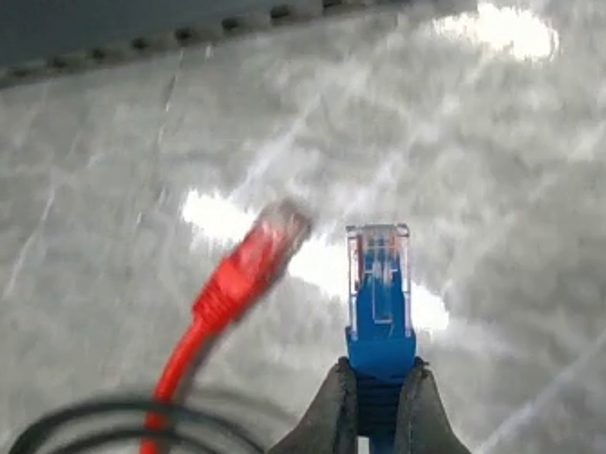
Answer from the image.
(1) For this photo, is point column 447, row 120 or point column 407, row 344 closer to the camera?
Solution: point column 407, row 344
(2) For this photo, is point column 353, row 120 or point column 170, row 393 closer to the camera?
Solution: point column 353, row 120
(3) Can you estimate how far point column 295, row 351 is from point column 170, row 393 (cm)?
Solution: 4.6 centimetres
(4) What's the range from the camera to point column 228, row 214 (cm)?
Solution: 22.2 centimetres
